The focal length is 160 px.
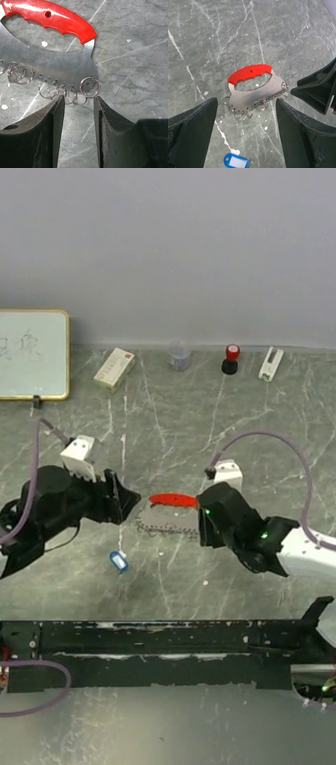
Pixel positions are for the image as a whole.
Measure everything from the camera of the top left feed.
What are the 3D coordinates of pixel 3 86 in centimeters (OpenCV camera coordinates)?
(-10.1, 0.3, 19.5)

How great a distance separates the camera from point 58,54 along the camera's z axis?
18.3cm

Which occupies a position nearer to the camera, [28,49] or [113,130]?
[113,130]

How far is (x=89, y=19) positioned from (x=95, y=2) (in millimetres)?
19

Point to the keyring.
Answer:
[46, 63]

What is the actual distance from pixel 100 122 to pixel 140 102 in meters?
0.095

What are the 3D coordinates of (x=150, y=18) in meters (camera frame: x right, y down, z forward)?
(0.073, -0.073, 0.169)

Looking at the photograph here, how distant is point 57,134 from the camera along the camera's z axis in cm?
12.3

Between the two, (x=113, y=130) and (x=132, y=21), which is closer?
(x=113, y=130)

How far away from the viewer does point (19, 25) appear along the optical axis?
18.5 cm

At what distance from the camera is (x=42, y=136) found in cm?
7.9

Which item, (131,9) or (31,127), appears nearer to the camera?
(31,127)

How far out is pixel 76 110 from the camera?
7.41 inches

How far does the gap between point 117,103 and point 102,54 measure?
0.060 meters

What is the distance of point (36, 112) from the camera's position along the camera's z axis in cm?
10.1

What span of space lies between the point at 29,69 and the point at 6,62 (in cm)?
3.0

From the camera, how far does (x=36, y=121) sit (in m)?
0.085

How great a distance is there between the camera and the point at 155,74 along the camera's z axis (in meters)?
0.174
